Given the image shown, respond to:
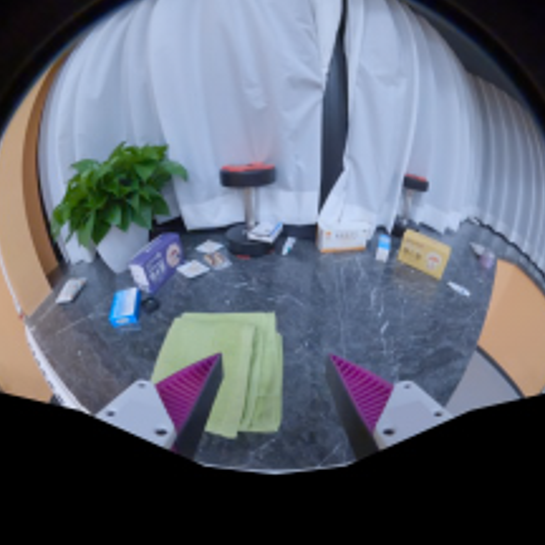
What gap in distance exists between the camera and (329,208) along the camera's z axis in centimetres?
68.2

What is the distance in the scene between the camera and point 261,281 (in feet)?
1.86

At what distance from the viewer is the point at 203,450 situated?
0.23 metres

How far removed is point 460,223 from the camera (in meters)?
1.00

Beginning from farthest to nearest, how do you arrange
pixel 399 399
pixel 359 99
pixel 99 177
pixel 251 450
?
1. pixel 359 99
2. pixel 99 177
3. pixel 251 450
4. pixel 399 399

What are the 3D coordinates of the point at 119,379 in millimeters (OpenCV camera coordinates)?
(-294, 205, 306)

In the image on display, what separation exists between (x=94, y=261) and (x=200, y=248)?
48.5 cm

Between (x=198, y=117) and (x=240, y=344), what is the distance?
0.61 metres

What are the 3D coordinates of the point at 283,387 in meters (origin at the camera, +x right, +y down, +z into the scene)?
(0.018, 0.187, 0.325)

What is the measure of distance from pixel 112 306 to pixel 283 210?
58.5cm

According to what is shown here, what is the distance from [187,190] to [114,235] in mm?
276

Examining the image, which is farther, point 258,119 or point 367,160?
point 367,160

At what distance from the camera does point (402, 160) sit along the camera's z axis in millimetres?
613

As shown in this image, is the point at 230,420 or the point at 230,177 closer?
the point at 230,420

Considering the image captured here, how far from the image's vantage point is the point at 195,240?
0.76 meters

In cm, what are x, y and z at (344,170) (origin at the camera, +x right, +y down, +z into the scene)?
(22.7, -32.5, 62.1)

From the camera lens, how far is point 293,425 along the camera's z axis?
268 mm

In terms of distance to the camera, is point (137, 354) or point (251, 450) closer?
point (251, 450)

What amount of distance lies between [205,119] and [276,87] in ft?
0.75

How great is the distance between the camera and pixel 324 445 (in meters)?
0.23

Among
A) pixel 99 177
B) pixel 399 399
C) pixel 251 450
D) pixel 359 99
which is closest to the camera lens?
pixel 399 399

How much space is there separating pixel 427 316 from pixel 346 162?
0.51 metres

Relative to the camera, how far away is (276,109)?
18.11 inches
